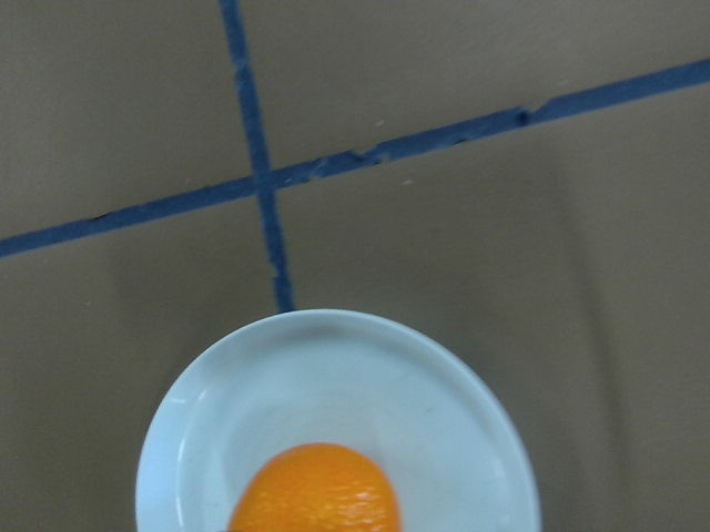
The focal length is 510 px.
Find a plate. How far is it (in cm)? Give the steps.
Position in the image: (332, 377)
Edge pixels: (152, 420), (509, 420)
Size in the image = 509 - 152 = 357 px
True size ≈ 16.9 cm
Distance = focal length * true size / size in the image = 510 * 16.9 / 357 = 24.1 cm
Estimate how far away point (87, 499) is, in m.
0.280
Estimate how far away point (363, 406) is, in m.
0.247
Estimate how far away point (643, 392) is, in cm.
22.5
